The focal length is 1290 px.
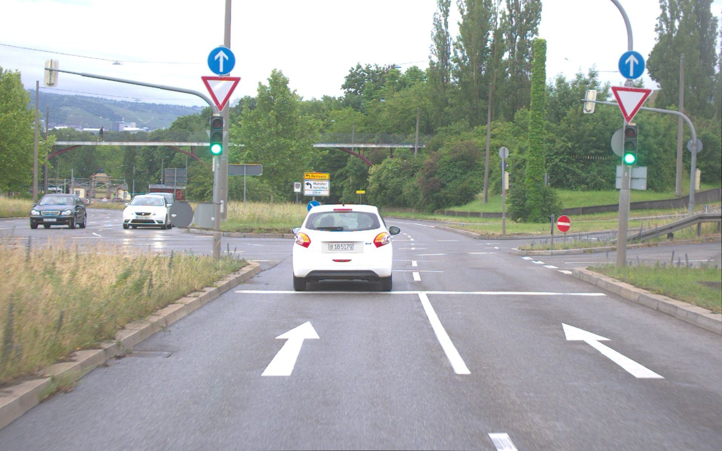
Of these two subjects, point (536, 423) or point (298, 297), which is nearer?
point (536, 423)

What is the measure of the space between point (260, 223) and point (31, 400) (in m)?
40.3

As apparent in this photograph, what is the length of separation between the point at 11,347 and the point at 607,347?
22.0ft

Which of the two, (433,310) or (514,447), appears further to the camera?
(433,310)

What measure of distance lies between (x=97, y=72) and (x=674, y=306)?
34.2 m

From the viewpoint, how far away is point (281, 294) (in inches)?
821

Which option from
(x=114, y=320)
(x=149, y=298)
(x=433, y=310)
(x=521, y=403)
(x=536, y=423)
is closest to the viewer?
(x=536, y=423)

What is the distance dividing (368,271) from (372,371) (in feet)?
29.1

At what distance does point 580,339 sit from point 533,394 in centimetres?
422

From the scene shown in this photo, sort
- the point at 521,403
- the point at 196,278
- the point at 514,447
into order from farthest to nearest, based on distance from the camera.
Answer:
the point at 196,278
the point at 521,403
the point at 514,447

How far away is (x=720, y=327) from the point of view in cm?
1534

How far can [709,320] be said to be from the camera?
15.8m

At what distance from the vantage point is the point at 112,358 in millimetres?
11969

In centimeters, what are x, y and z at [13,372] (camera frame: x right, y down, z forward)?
(-257, 112, 961)

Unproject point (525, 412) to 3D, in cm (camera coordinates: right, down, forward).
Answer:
(122, 139, 942)

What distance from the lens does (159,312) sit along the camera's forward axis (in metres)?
15.5

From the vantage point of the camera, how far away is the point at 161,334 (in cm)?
1451

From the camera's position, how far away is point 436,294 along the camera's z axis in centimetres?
2094

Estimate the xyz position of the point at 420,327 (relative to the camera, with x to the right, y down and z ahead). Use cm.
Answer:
(75, 129, 1569)

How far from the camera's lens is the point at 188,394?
33.8ft

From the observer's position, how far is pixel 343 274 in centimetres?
2060

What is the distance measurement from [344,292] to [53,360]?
11.3 m

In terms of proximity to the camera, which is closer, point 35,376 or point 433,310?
point 35,376
